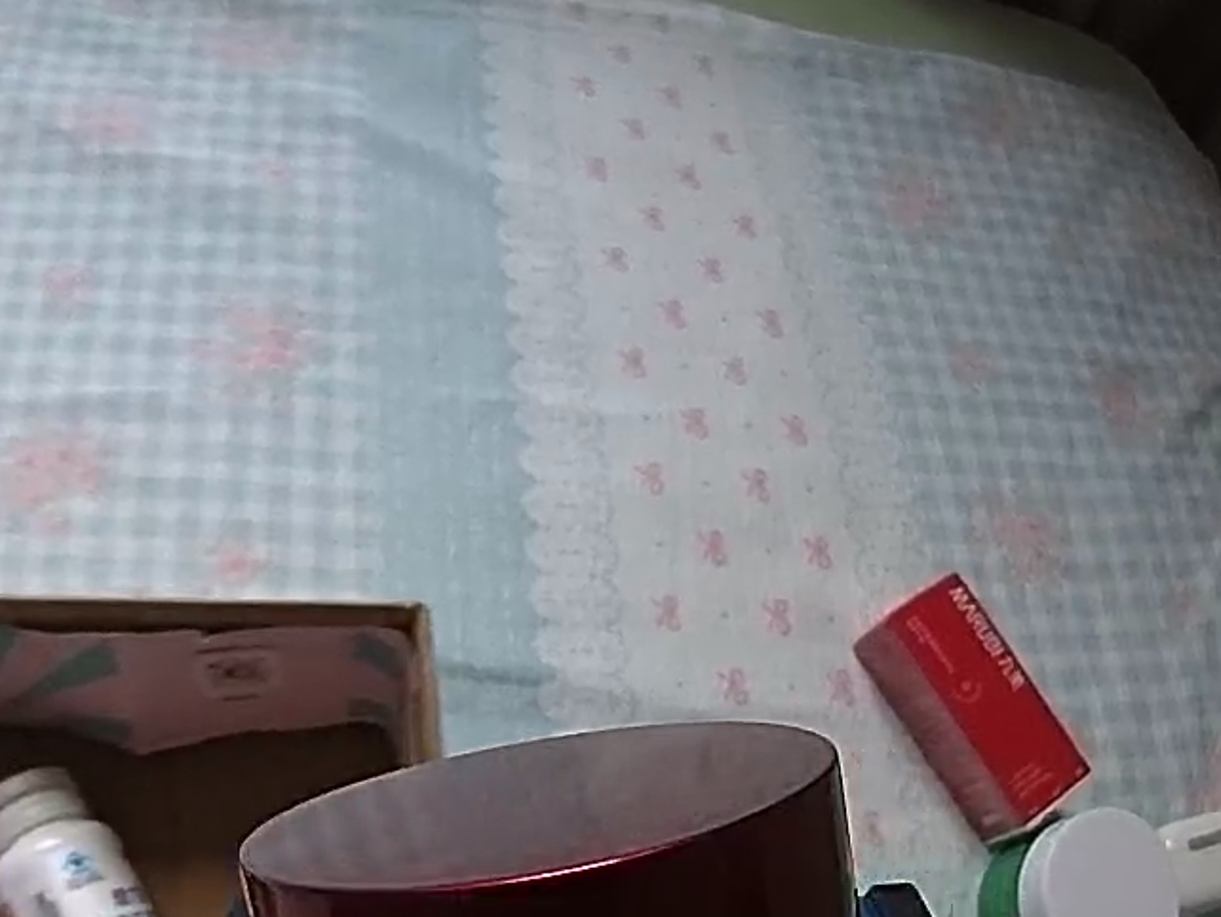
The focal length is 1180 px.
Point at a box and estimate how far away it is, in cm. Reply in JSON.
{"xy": [942, 657], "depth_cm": 45.6}
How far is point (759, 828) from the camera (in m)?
0.090
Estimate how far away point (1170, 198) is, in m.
0.677
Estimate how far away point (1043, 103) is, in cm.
67.1
